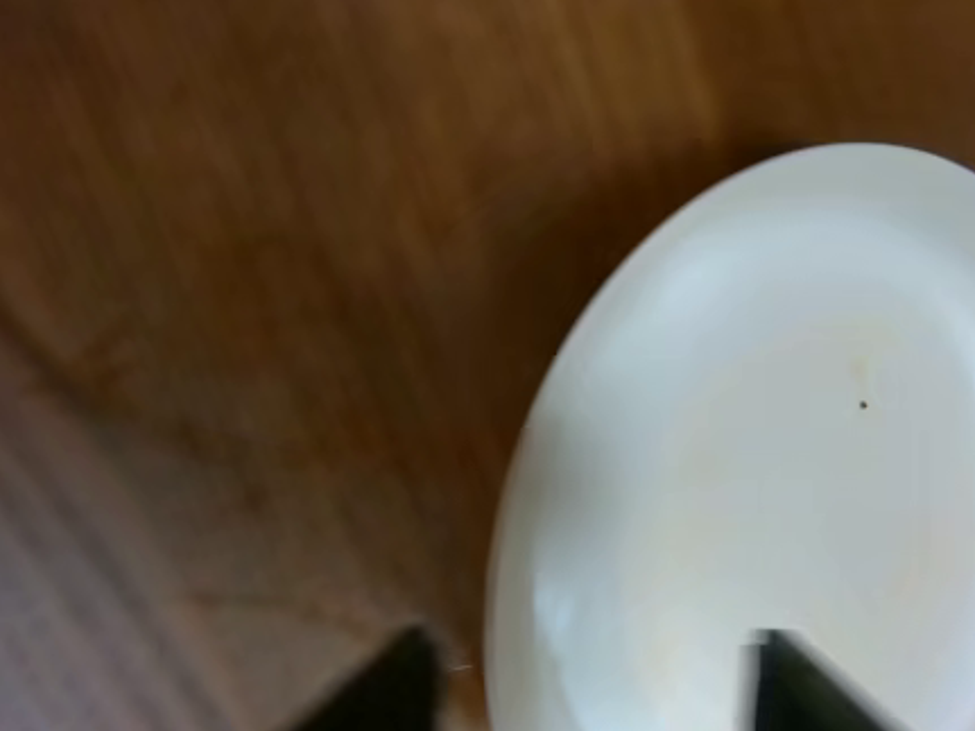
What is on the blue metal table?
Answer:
The table is brown wood; a plate is on it.
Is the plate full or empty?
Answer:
It is empty apart from a tiny dark speck.
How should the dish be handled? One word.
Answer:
Gently
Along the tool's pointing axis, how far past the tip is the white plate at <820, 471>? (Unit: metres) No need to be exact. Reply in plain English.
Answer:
The approach depth from the fingertips to the white plate at <820, 471> is about 0.10 meters.
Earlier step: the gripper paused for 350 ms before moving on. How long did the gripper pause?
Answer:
350 ms
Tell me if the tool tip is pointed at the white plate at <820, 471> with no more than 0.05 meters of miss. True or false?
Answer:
False.
